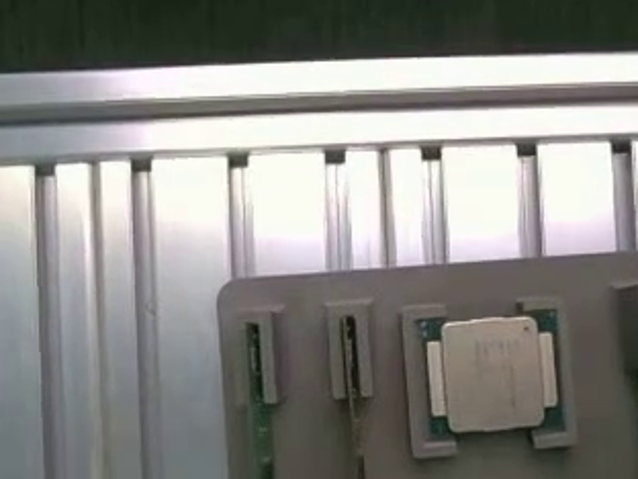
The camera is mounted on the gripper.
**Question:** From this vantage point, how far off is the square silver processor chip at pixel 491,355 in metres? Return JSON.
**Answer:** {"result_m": 0.310}

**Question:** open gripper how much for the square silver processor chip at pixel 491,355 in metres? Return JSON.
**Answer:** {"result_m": 0.038}

